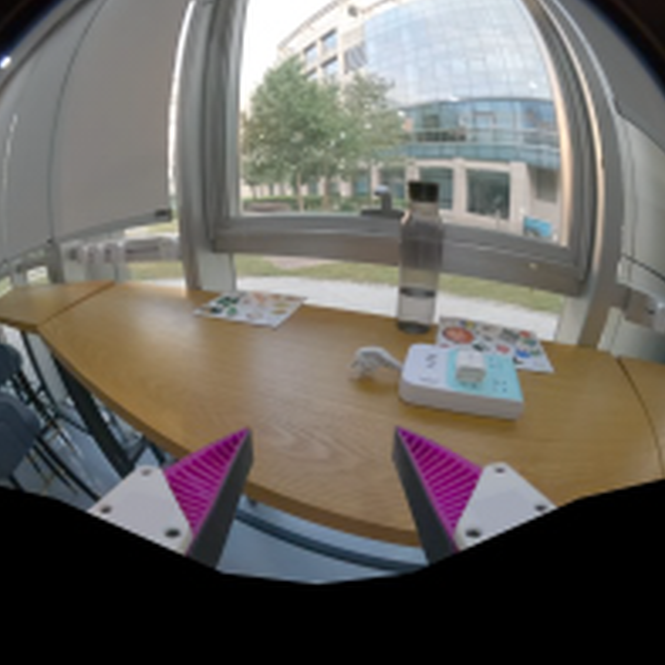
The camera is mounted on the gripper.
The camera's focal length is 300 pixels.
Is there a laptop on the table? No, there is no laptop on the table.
The spot at pixel [271, 430] — depth? Answer in a sentence. The camera is 30.1 centimeters from the spot at pixel [271, 430].
What distance is the dark bottle @ [420, 268] from the camera at? Tell me briefly. Estimated at 44.3 centimeters.
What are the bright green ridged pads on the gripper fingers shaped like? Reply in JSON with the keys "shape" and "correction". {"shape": "roughly triangular", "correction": "The ridged pads are magenta, not green."}
camera to the white power strip @ [464, 376] distance pls
Answer in a sentence. It's 31.7 centimeters away.
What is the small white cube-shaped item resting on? It is resting on the white and light blue box-like device on the table.
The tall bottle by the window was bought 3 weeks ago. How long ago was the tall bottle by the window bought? 3 weeks ago
